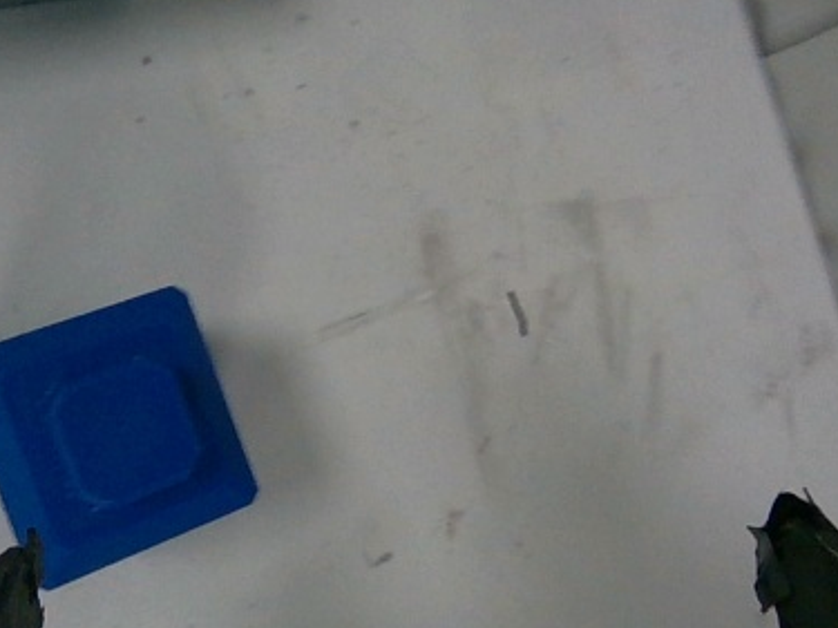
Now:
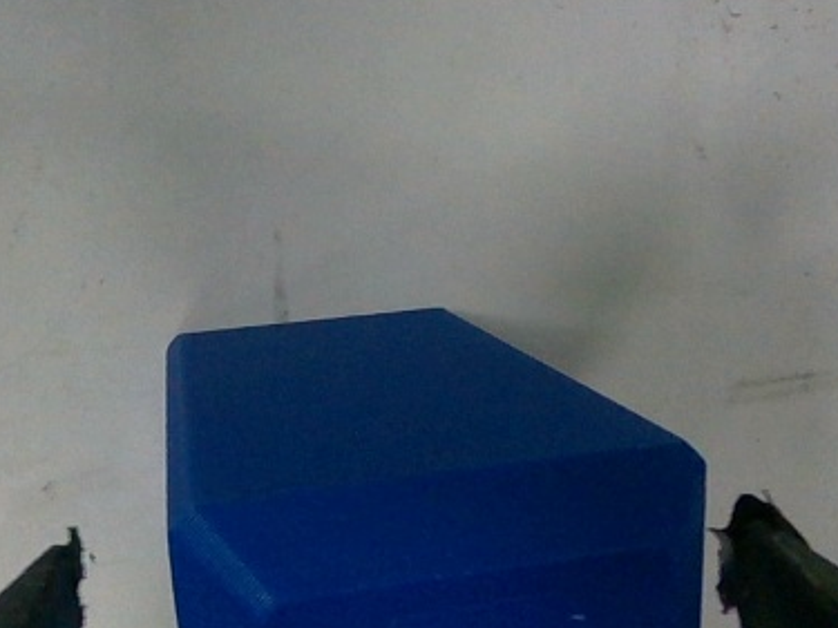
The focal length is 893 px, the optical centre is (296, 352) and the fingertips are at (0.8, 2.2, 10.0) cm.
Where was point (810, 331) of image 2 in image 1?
[353, 289]
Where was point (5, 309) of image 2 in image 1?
out of view
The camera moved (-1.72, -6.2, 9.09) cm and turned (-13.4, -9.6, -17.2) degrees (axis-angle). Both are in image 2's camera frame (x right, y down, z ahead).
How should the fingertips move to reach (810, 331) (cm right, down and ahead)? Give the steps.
In image 1: (353, 289)
Lens distortion: small
Without the rotation = (353, 289) rotated by (13.4, 9.6, 17.2) degrees = (561, 115)
Shift in x = 561 − 810 = -249 px
Pixels from centre = 561 − 296 = 265 px
Depth = (focal length × move right − pixels from centre × move ahead) / shift = (893 × (-1.72) − 265 × 9.09) / (-249) = (-1535.96 − 2408.85) / (-249) = -3944.81 / (-249) = 15.8 cm
Right of the camera = (x − centre x) × depth / focal length = (810 − 296) × 15.8 / 893 = 9.1 cm
Down from the camera = (y − centre y) × depth / focal length = (331 − 352) × 15.8 / 893 = -0.4 cm
Offset = (right, down, depth) − fingertips = (9.1, -0.4, 15.8) − (0.8, 2.2, 10.0) = (8.3, -2.6, 5.8) cm
Between the fingers? no
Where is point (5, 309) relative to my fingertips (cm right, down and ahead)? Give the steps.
In image 1: out of view, so can't triangulate
Estimated depth ≈ 13.0 cm
Right of the camera = (x − centre x) × depth / focal length = (5 − 296) × 13.0 / 893 = -4.2 cm
Down from the camera = (y − centre y) × depth / focal length = (309 − 352) × 13.0 / 893 = -0.6 cm
Offset = (right, down, depth) − fingertips = (-4.2, -0.6, 13.0) − (0.8, 2.2, 10.0) = (-5.0, -2.8, 3.0) cm
Between the fingers? no
